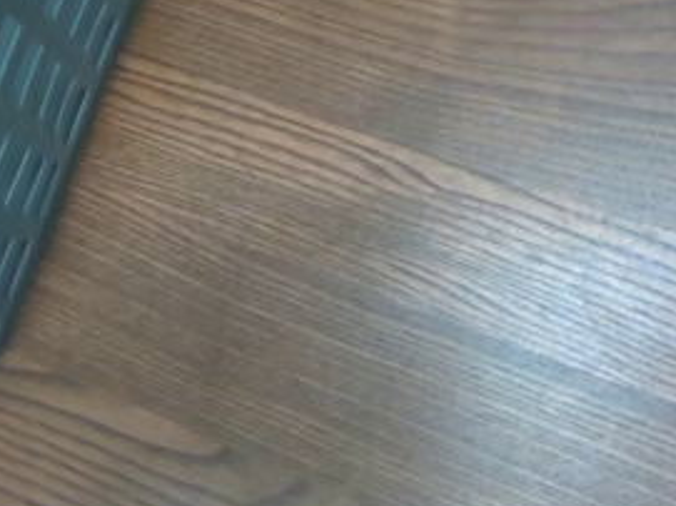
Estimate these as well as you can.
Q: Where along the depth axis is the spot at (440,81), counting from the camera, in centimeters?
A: 39.7
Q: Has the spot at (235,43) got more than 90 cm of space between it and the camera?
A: no
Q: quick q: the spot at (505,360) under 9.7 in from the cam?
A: no
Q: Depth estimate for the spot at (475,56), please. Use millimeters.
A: 397
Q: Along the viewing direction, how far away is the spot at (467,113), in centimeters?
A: 39.4
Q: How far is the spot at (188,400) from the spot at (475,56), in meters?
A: 0.217
